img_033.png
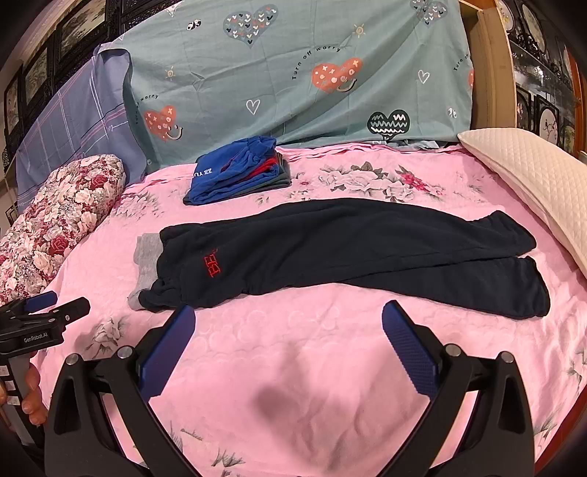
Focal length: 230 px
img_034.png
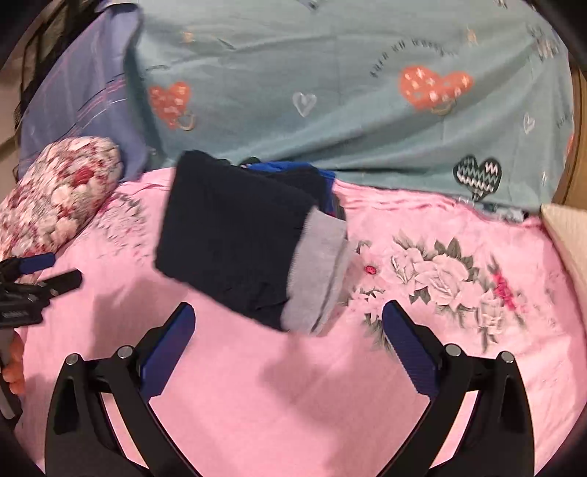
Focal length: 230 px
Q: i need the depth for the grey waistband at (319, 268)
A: 19.6 cm
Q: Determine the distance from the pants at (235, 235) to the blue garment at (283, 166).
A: 16.1 cm
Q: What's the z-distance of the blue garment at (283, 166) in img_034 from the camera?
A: 32.8 cm
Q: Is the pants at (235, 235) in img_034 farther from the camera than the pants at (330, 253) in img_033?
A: nope
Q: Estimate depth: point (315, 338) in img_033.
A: 20.2 cm
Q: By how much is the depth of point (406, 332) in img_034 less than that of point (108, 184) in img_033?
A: 49.4 cm
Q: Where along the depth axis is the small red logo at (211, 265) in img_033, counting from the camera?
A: 25.9 cm
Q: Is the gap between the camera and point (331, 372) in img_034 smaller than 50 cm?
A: yep
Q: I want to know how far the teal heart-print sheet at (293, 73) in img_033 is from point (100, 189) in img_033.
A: 72.5 cm
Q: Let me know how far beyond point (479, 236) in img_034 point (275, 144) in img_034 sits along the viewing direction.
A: 13.4 cm
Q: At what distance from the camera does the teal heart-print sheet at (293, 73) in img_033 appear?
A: 53.3 cm
